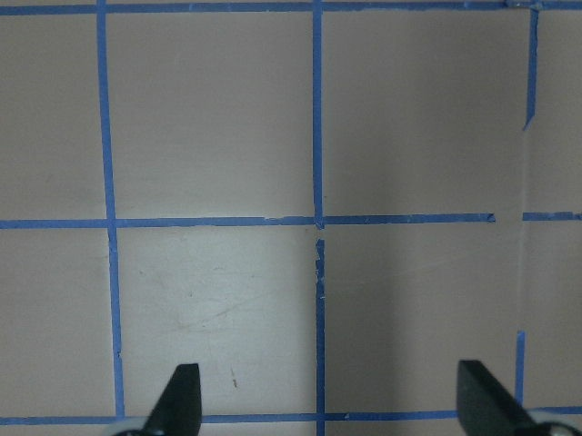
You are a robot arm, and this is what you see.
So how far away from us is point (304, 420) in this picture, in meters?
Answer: 0.511 meters
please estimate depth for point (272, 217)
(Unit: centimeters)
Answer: 48.8 centimeters
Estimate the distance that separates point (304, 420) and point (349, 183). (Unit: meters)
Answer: 0.290 meters
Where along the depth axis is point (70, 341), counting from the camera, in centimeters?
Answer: 49.9 centimeters
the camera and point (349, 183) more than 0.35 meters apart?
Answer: yes
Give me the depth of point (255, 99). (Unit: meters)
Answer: 0.476 meters
